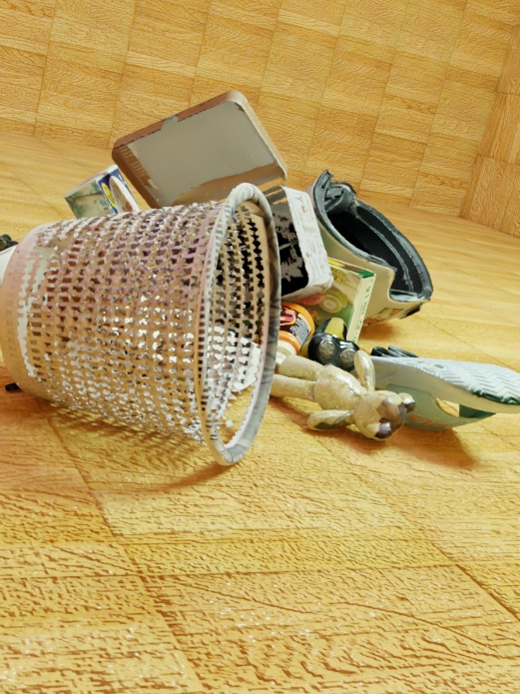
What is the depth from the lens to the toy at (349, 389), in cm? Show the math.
Edges: (272, 380), (414, 402)
Physical size across the view ≈ 14.2 cm
Size in pixels = √((414 - 272)² + (402 - 380)²) = 144 px
Focal length ≈ 920 px
Distance = focal length × physical size / size in pixels = 920 × 14.2 / 144 = 90.7 cm
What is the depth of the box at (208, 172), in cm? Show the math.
Edges: (173, 114), (294, 301)
Physical size across the view ≈ 26.6 cm
Size in pixels = √((294 - 173)² + (301 - 114)²) = 223 px
Distance = focal length × physical size / size in pixels = 920 × 26.6 / 223 = 109.7 cm
